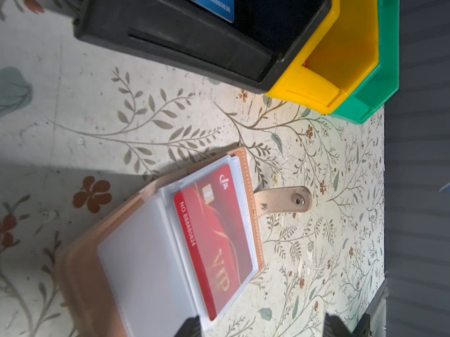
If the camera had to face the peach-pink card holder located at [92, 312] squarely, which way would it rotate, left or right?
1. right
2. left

2

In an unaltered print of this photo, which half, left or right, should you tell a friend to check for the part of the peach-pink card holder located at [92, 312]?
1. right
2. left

2

